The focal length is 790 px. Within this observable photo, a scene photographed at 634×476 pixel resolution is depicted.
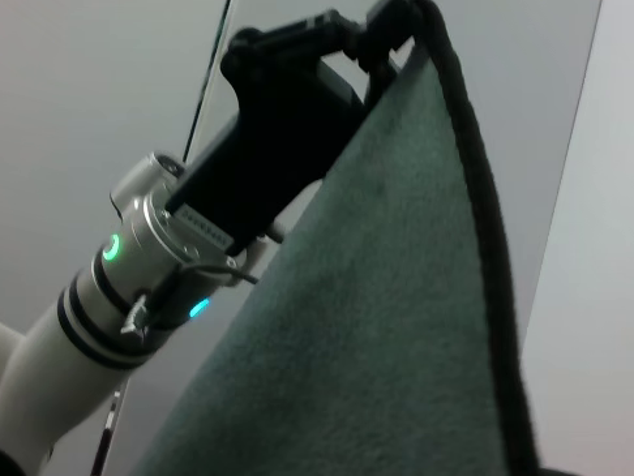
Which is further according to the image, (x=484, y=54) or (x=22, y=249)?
(x=484, y=54)

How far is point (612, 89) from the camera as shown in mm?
781

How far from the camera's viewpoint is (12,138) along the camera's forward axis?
25.96 inches

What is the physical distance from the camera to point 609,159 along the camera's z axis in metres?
0.759

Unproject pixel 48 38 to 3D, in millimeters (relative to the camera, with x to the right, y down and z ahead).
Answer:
(-225, -168, 668)

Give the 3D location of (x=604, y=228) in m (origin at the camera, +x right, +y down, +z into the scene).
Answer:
(0.270, -0.009, 0.742)

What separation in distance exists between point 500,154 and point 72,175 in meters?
0.409

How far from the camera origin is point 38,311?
26.15 inches

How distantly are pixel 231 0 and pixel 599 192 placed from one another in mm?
390

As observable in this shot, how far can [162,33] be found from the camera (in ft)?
2.278

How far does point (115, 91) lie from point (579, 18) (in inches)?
18.77

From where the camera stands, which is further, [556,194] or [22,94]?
[556,194]

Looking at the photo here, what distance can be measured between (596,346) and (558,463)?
0.112 m

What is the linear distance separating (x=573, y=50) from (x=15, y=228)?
0.569 m

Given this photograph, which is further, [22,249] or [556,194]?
[556,194]

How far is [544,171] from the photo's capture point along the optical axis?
0.806 meters

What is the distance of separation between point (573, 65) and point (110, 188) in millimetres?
482

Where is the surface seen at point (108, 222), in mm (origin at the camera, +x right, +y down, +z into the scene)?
(-178, -14, 681)

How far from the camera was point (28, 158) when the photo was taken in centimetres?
66.3

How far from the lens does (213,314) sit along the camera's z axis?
0.707m

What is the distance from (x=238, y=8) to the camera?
0.711m
